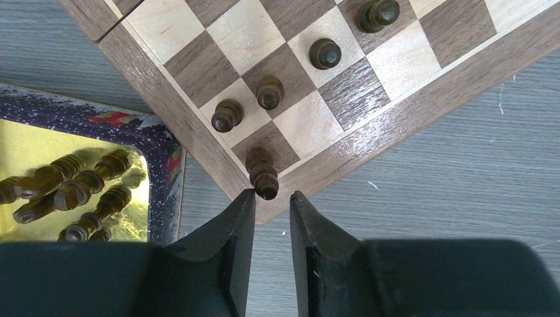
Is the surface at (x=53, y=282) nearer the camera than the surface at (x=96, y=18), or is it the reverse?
The surface at (x=53, y=282), it seems.
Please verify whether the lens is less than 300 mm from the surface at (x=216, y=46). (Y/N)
Y
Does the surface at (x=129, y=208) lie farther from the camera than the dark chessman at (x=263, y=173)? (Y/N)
Y
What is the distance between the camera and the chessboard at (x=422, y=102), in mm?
I'd estimate 160 mm.
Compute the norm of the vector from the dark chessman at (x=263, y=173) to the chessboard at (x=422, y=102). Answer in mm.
My estimate is 98 mm.
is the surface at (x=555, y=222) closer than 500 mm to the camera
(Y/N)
Y
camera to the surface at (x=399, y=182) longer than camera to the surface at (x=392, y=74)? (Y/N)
Y
